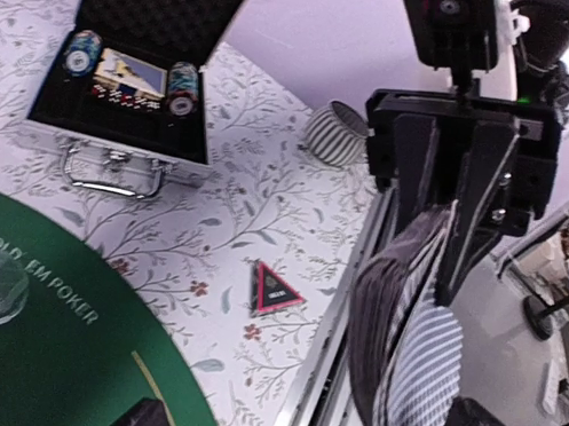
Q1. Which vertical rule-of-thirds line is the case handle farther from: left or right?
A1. right

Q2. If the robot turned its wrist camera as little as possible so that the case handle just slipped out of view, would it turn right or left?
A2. right

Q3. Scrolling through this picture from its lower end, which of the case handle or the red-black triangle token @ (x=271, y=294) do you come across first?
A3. the red-black triangle token

